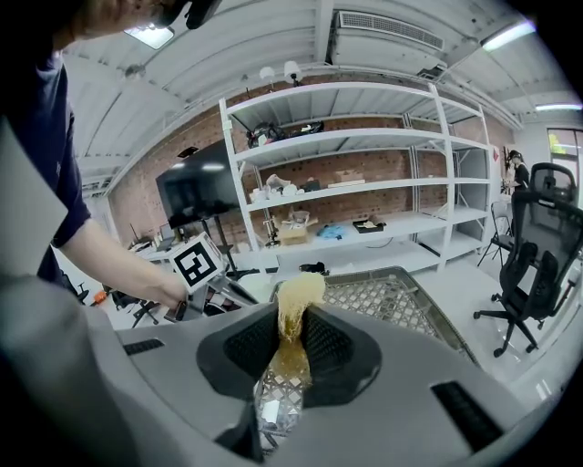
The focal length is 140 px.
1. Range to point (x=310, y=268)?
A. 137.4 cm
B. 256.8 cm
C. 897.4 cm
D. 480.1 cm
A
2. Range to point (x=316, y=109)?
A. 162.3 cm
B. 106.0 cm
B
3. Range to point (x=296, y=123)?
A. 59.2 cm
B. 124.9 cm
B
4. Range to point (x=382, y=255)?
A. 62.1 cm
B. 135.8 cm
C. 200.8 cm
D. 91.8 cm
B
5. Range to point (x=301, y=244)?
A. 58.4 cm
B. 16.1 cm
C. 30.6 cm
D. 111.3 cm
D
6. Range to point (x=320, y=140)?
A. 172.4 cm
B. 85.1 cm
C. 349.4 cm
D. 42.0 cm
B
